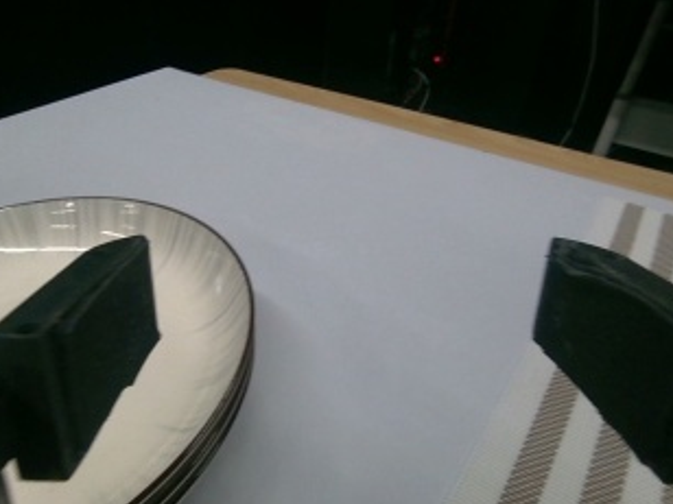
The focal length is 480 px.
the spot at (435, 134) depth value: 47.3cm
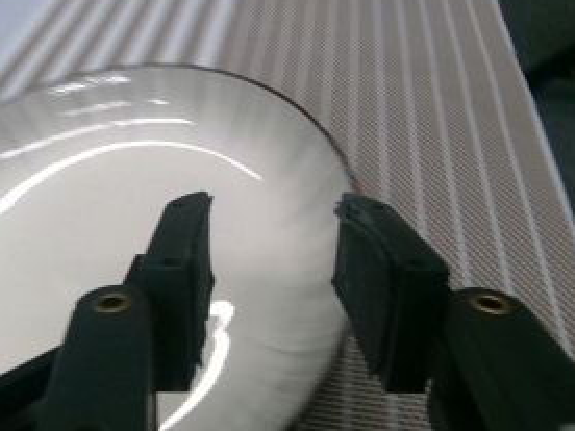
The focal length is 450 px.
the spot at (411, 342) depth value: 7.6cm
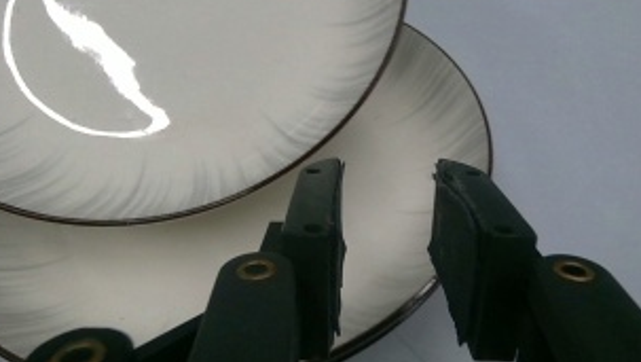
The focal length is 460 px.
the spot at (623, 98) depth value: 22.4cm
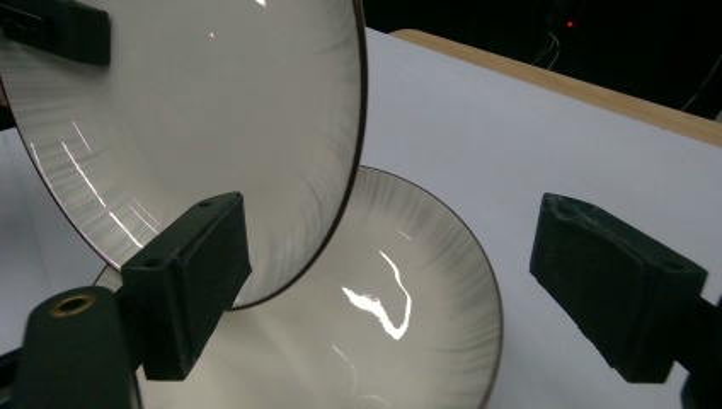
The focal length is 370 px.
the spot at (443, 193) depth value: 27.0cm
